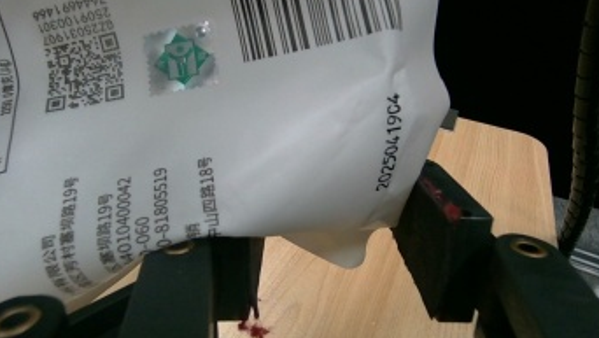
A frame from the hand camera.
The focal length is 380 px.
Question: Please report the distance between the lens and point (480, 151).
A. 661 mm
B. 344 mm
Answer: B

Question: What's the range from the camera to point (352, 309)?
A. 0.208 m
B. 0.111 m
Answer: A

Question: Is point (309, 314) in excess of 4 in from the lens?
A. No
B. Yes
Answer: B

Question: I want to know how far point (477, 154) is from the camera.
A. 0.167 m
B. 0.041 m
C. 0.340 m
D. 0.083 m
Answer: C

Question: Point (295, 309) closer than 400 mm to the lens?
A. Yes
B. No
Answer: A

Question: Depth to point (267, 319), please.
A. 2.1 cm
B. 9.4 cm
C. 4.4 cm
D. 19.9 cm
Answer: D

